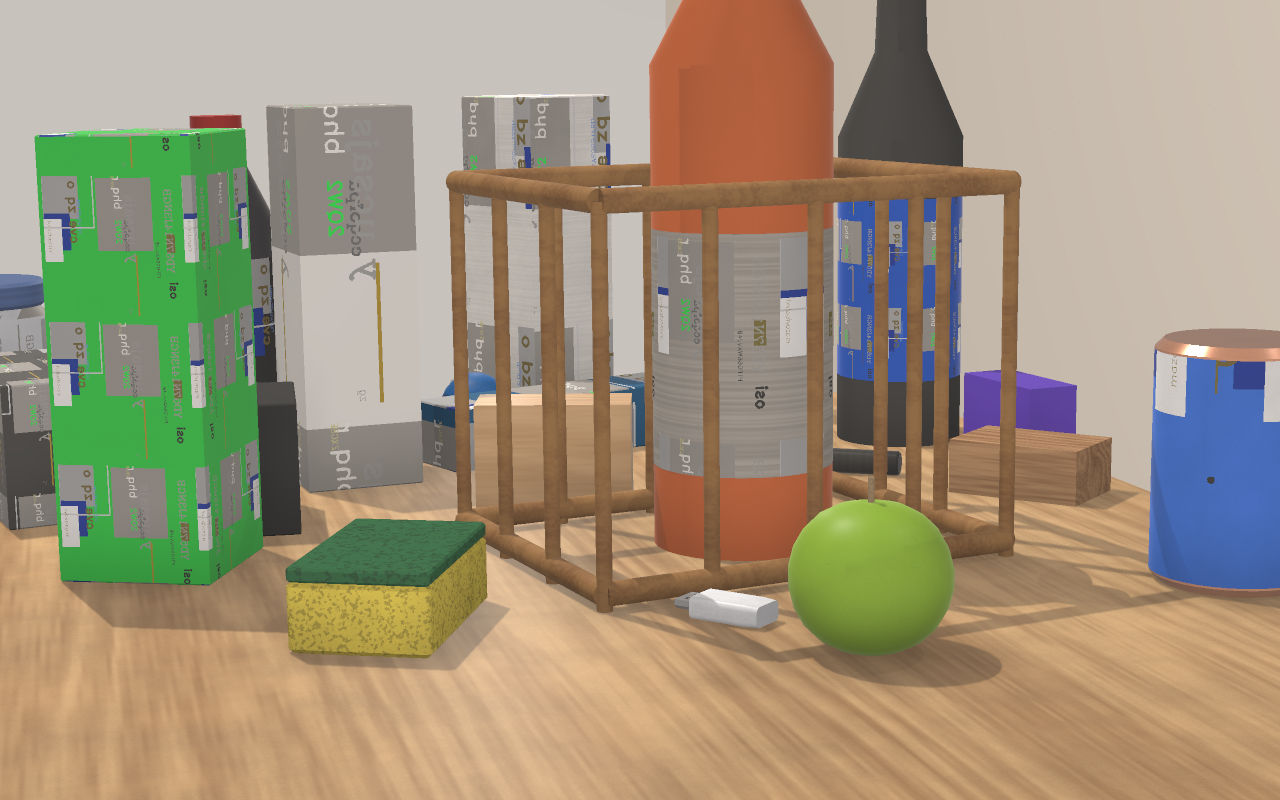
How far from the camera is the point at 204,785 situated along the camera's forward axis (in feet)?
2.27

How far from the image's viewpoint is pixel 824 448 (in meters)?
1.00

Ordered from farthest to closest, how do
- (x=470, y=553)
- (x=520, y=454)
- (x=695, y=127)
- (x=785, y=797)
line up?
1. (x=520, y=454)
2. (x=695, y=127)
3. (x=470, y=553)
4. (x=785, y=797)

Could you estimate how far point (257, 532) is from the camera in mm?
1016

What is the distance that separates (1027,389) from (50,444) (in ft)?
1.75

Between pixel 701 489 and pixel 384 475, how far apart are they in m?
0.25

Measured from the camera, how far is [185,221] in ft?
3.04

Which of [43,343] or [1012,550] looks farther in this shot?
[43,343]

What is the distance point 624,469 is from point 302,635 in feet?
0.98

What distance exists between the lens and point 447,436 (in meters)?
1.21

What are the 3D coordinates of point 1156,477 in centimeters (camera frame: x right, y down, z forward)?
(23.1, 3.5, 93.0)

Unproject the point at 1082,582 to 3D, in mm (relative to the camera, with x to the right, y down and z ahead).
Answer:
(200, 82, 940)

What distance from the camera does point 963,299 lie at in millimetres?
5943

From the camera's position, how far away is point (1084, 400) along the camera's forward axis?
18.479ft

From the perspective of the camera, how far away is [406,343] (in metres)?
1.16

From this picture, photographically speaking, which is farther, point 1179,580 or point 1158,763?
point 1179,580

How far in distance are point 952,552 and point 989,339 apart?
4986 millimetres
